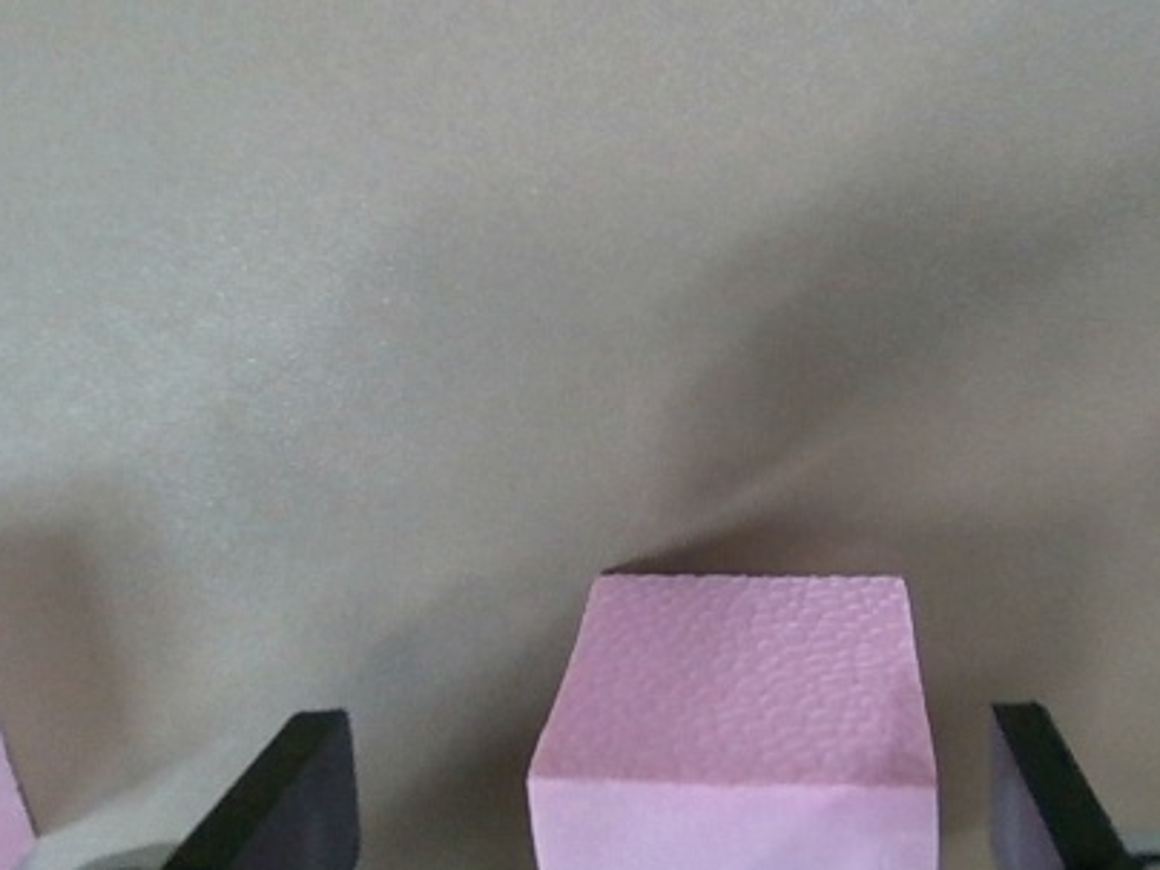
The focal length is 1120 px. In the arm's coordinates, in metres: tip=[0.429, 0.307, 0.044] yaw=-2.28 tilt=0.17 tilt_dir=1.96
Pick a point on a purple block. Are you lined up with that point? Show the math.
Purple block: pixel (730, 773)
Going straight down, the gripper lands at: (674, 724)
Offset right in the picture ≈ 0.009 m
Offset up in the picture ≈ 0.001 m
Picture right, in the arm's axes = (cos(yaw), sin(yaw)) = (cos(-2.28), sin(-2.28)) = (-0.651, -0.759)
Picture up, in the arm's axes = (-sin(yaw), cos(yaw)) = (0.759, -0.651)
Move = offset right * picture right + offset up * picture up = 0.009 * (-0.651, -0.759) + 0.001 * (0.759, -0.651) = (-0.005, -0.007) m
Target = tip + move = (0.429, 0.307) + (-0.005, -0.007) = (0.424, 0.300) m
Length of the move = sqrt((-0.005)^2 + (-0.007)^2) = 0.009 m
Lined up (within 0.02 m)? 0.009 < 0.02, so yes
